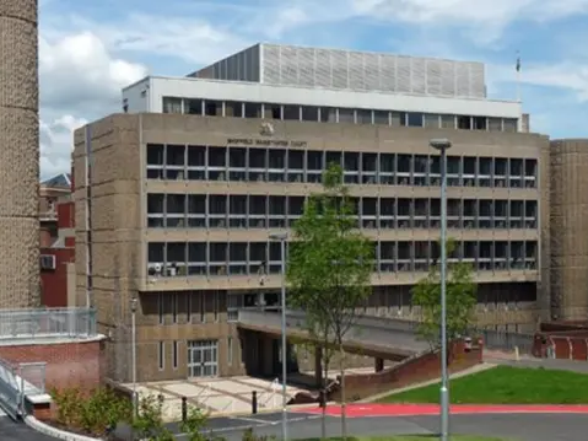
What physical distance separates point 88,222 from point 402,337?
2778 cm

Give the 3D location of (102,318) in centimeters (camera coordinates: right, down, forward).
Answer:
(-1240, 636, 6827)

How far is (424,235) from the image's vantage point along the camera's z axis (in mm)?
73443

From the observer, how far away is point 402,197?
2857 inches

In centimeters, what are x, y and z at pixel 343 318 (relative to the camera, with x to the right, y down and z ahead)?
(148, 296, 3177)

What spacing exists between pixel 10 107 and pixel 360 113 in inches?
1092

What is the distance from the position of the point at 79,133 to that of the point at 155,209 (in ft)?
34.9

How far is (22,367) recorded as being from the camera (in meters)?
26.9

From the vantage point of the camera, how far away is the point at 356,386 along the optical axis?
45.4m

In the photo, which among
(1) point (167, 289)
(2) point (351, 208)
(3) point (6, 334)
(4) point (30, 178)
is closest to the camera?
(2) point (351, 208)

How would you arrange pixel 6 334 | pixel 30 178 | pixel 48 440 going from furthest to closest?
pixel 30 178
pixel 6 334
pixel 48 440

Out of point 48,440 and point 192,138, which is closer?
point 48,440

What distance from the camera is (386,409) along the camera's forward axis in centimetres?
3988

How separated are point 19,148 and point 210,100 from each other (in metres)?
17.6

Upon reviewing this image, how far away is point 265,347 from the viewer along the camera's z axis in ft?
228

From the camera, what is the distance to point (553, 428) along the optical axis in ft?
108

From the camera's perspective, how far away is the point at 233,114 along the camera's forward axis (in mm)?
69464

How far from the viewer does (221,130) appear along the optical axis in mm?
66656

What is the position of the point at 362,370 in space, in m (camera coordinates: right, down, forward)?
(4.56, 9.93, 69.78)

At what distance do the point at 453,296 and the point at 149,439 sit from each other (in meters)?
30.7

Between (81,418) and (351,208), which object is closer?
(81,418)

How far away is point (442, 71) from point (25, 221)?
3723cm
